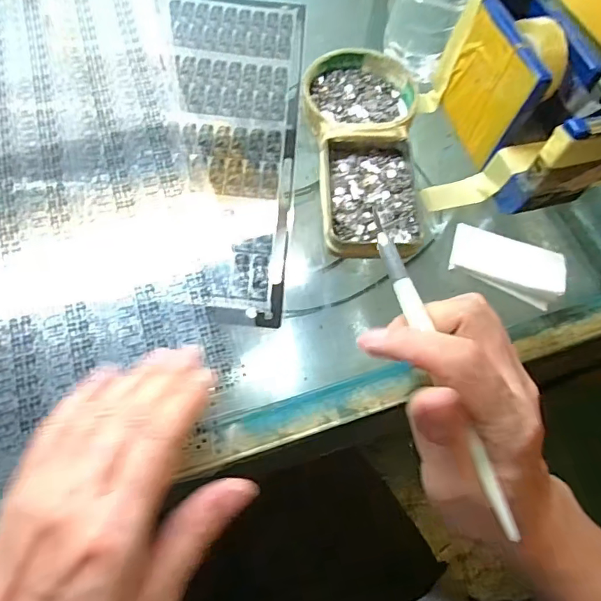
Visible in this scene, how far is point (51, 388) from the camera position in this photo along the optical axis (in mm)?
250

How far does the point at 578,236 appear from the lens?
1.754ft

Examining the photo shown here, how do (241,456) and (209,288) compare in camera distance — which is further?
(209,288)

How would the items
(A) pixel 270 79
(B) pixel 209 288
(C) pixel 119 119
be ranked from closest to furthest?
(B) pixel 209 288
(C) pixel 119 119
(A) pixel 270 79

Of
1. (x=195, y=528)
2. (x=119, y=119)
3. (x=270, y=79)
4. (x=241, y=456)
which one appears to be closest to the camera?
(x=195, y=528)

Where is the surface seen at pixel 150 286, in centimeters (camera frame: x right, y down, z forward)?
(-9.0, -0.8, 27.6)

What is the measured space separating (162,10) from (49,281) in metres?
0.259

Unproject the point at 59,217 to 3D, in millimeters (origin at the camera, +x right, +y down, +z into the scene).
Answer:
(-151, -52, 288)

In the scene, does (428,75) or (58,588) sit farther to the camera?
(428,75)

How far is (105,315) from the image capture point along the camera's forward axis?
26.8 cm

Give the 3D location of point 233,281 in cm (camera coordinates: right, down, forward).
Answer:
(-4.1, -1.2, 28.4)

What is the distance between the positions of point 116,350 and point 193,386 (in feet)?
0.242

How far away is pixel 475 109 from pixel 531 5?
70 millimetres

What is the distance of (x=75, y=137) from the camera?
1.035 ft

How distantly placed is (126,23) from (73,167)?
154 millimetres

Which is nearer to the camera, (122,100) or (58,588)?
(58,588)

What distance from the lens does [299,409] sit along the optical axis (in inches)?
10.41

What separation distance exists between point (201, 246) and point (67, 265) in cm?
8.1

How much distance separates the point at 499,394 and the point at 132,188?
244 mm

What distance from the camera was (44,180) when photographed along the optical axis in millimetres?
298

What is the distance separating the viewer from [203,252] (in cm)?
28.8

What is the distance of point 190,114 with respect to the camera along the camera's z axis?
0.334 metres

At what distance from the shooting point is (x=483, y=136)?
1.073 ft
